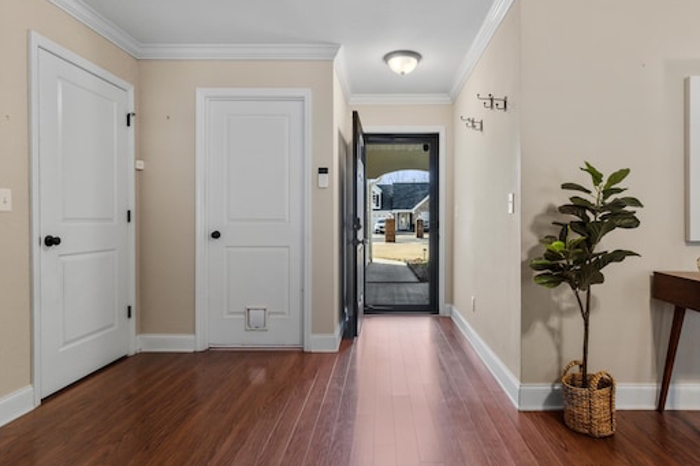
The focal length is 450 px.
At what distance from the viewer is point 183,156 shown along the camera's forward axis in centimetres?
359

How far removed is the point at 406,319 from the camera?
4.77m

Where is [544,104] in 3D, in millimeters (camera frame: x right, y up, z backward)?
(1076, 709, -2380)

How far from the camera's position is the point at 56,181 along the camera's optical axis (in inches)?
109

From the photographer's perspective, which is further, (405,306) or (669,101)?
(405,306)

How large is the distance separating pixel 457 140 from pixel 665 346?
2.79 meters

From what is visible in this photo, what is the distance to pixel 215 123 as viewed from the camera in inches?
141

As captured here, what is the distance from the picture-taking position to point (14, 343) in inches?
97.4

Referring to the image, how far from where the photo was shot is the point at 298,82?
11.6 ft

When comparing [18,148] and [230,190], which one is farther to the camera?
[230,190]

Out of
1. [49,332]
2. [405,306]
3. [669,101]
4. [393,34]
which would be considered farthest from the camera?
[405,306]

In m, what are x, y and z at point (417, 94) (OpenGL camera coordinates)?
(0.74, 1.50, -4.77)

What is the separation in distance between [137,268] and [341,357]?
1.74m

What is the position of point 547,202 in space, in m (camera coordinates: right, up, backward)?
(1.09, 0.17, -2.38)

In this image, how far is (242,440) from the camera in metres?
2.17

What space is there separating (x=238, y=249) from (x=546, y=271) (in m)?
2.32

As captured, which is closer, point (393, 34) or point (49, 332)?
point (49, 332)

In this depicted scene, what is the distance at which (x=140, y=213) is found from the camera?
362 centimetres

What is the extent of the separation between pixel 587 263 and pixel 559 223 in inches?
10.0

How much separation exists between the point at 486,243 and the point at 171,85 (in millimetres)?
2747

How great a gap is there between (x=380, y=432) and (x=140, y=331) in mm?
2314

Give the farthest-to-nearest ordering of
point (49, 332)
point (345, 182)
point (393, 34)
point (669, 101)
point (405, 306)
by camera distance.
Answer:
point (405, 306), point (345, 182), point (393, 34), point (49, 332), point (669, 101)

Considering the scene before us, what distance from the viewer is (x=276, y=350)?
11.8 feet
